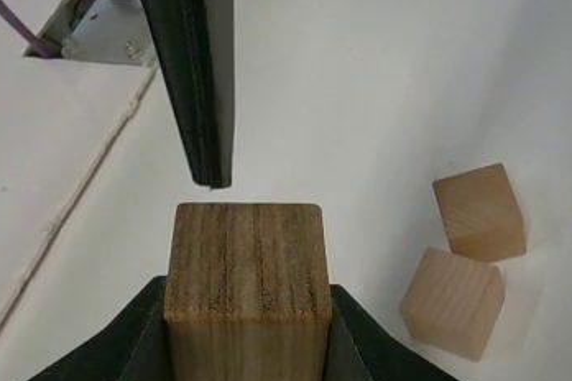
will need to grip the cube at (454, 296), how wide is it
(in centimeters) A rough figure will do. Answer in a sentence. It measures about 4 centimetres.
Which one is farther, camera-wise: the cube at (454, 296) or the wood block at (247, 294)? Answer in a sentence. It would be the cube.
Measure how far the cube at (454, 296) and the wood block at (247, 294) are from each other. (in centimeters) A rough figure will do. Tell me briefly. Close to 15 centimetres.
